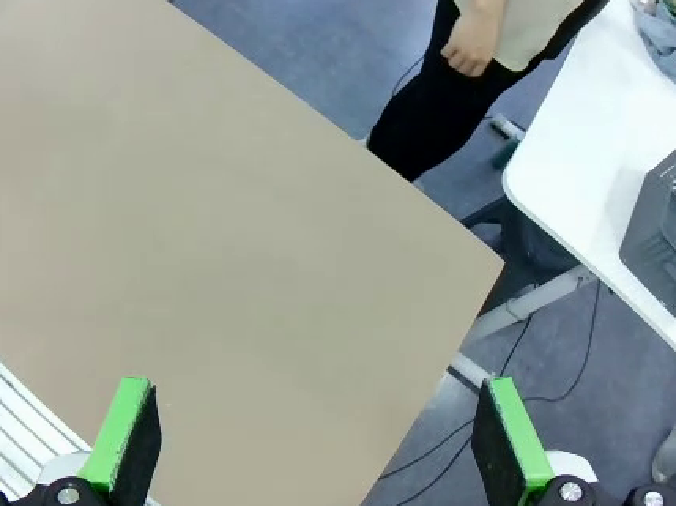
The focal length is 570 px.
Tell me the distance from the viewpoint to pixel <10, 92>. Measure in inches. roughly 29 in
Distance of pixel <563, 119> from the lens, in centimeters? roughly 110 cm
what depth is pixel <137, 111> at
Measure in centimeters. roughly 80 cm
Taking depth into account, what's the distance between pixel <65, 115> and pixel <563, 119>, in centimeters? roughly 94 cm
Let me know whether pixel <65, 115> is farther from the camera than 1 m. nope
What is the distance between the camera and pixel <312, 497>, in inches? roughly 27 in
